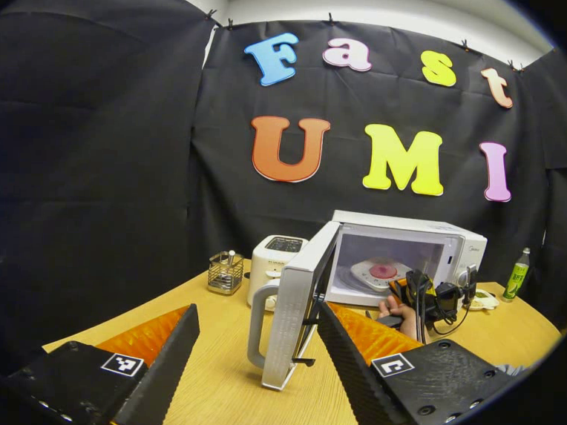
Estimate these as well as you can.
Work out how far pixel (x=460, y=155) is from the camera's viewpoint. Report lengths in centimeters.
about 74.6 cm

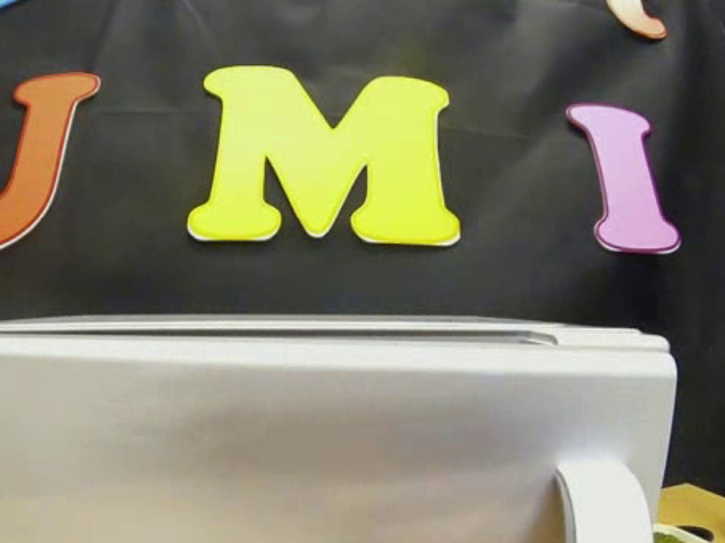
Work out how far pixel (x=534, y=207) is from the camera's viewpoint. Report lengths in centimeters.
about 66.2 cm

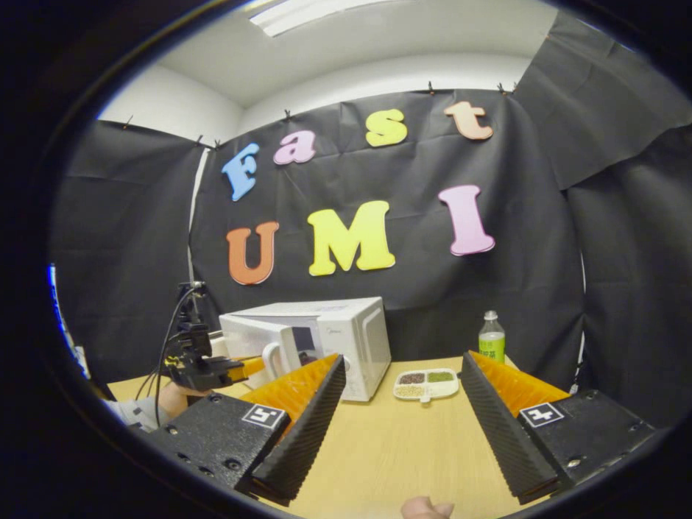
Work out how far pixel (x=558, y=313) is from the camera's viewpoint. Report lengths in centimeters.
about 55.6 cm

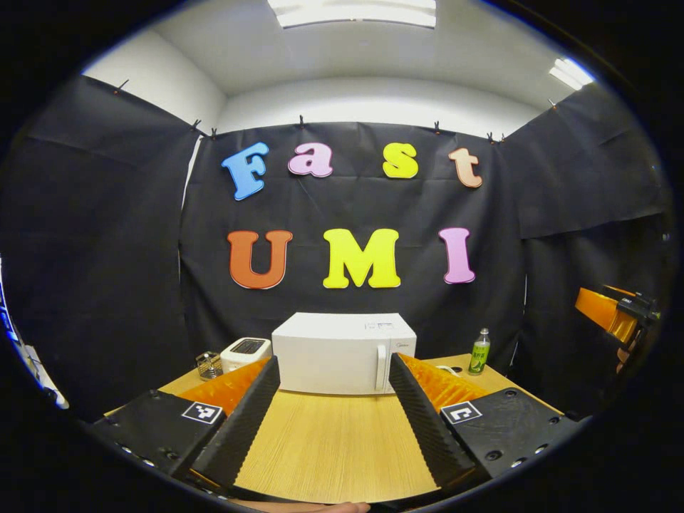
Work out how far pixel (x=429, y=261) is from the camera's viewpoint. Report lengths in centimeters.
about 95.2 cm

